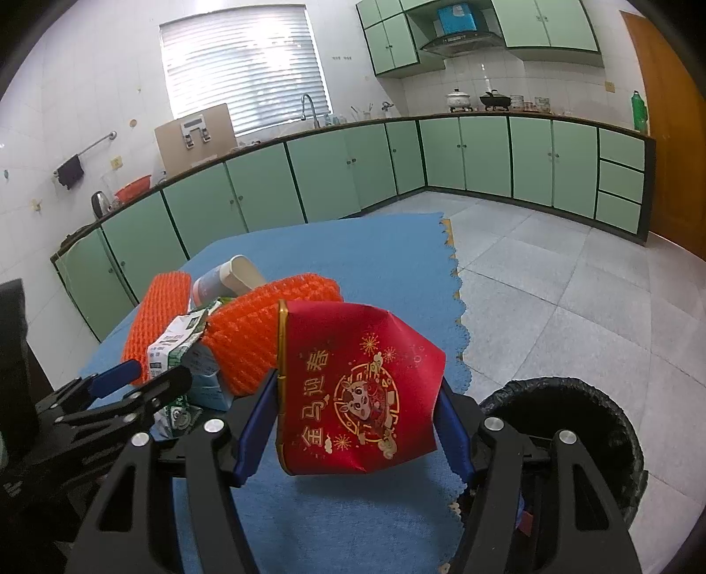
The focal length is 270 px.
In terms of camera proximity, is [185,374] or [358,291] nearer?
[185,374]

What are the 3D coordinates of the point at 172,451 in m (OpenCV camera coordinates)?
(-0.059, 0.049, 0.064)

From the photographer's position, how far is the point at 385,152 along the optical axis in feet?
6.857

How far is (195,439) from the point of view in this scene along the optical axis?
0.065 m

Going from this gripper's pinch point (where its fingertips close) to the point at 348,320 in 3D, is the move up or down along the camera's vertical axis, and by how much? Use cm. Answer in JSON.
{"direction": "up", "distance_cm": 2.8}

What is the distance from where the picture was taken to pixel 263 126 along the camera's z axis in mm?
1871

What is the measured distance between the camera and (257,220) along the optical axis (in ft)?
5.549

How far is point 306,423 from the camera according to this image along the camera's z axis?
109 millimetres

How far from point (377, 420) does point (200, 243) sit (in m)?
1.762

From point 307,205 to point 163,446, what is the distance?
196.9 centimetres

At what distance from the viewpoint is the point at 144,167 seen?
1.384 m

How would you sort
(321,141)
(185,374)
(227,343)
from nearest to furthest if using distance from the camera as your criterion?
1. (185,374)
2. (227,343)
3. (321,141)

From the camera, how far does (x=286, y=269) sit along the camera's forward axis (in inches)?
14.95

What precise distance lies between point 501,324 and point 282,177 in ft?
5.230

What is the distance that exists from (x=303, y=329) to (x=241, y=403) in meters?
0.039

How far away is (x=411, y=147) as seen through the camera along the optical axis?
7.347 ft

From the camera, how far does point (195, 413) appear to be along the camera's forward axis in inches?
6.96

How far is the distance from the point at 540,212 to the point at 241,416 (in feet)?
7.495

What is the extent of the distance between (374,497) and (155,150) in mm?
2325

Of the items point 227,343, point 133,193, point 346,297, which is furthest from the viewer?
point 133,193

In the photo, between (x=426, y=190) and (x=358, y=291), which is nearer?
(x=358, y=291)

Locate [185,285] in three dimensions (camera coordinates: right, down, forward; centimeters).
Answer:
(-18.2, -1.6, 25.3)

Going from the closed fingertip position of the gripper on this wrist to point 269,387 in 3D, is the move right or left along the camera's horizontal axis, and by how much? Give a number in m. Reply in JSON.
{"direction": "left", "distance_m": 0.035}

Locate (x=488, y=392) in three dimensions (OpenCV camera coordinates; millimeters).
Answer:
(386, 266, 685)

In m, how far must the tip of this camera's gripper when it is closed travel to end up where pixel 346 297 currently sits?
0.163

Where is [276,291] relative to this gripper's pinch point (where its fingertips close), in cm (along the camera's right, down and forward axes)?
(-5.8, -4.3, 6.4)
